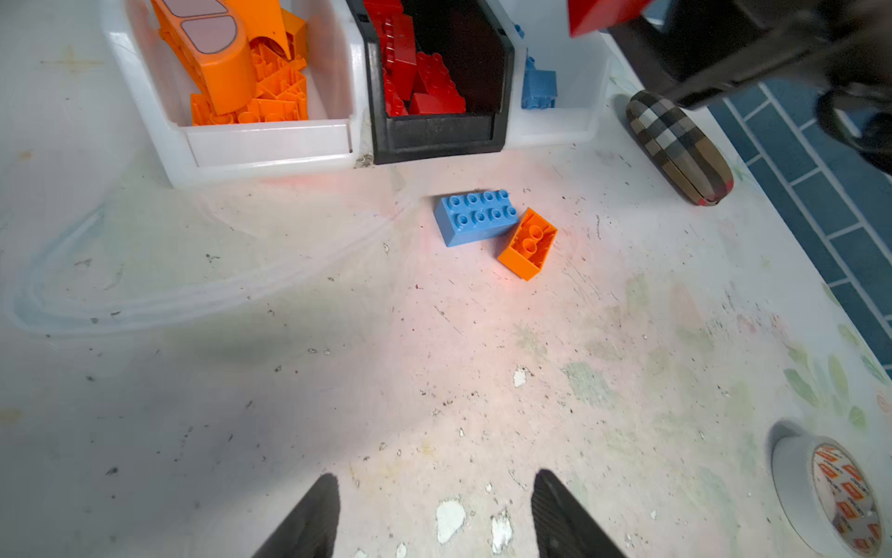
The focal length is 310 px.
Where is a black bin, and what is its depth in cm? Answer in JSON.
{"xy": [460, 29], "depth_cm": 27.0}
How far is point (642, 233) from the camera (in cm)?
34.4
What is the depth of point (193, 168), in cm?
17.6
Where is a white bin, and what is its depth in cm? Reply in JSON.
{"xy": [230, 152], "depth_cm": 18.2}
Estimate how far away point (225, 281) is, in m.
0.192
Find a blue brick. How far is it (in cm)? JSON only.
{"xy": [472, 215], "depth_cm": 24.7}
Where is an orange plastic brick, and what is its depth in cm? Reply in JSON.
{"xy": [525, 252], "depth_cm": 25.2}
